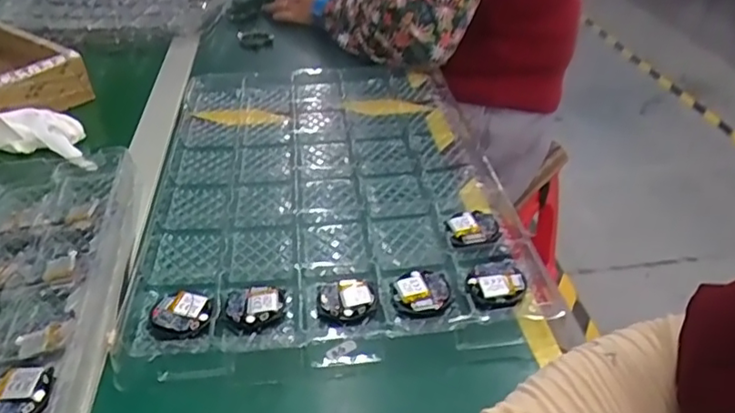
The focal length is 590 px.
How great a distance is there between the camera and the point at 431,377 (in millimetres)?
384

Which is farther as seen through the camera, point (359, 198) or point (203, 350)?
point (359, 198)

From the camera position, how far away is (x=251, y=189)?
552 millimetres

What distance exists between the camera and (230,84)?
697 mm

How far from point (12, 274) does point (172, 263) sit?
0.116 meters

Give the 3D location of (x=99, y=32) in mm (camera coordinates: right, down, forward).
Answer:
(-388, -252, 861)

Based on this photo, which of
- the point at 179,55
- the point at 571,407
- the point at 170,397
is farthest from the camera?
the point at 179,55

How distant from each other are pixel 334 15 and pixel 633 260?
123.6 centimetres

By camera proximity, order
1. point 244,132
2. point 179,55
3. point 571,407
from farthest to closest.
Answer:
point 179,55 → point 244,132 → point 571,407

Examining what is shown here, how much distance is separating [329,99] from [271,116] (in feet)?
0.228

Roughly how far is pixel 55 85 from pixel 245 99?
0.218 metres

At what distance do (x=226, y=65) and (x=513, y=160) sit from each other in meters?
0.527

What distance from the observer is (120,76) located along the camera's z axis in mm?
923

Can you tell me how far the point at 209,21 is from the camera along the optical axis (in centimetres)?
84.8

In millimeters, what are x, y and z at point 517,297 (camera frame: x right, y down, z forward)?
(106, 65, 422)

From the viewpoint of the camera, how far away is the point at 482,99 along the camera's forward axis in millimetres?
1038

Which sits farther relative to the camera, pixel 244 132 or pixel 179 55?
pixel 179 55

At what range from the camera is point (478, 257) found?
466 mm

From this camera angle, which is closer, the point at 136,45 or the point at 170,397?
the point at 170,397

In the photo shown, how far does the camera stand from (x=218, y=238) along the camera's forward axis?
492mm

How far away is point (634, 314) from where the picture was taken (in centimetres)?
163.7

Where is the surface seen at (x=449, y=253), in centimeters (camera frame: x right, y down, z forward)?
(6.3, 3.6, 45.6)

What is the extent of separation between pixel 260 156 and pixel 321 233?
0.443ft
